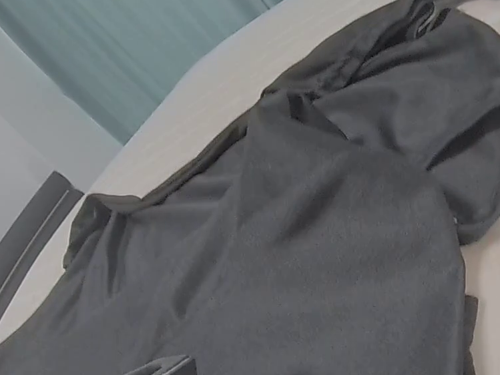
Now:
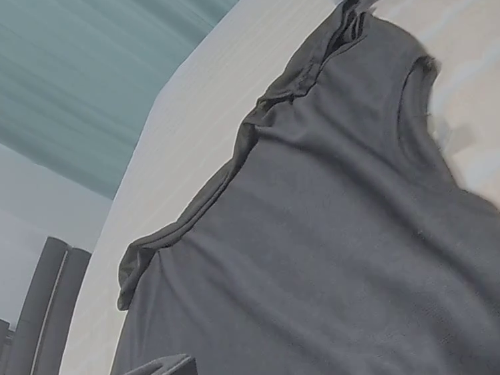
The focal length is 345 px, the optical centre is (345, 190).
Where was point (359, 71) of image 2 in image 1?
[421, 85]
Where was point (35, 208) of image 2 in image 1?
[49, 137]
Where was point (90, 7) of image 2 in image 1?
out of view
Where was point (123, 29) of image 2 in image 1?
out of view
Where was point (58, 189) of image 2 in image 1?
[78, 126]
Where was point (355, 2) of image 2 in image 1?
out of view
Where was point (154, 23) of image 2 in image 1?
out of view
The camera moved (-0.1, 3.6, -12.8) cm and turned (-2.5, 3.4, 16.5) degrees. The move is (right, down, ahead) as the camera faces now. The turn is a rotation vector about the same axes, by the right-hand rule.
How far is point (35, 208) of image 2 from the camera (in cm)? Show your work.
Same point in image 1: (49, 137)
Lens distortion: too large to triangulate
Estimated depth ≈ 183.4 cm
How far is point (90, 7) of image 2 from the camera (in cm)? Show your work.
Same point in image 1: out of view, so can't triangulate
Estimated depth ≈ 134.7 cm
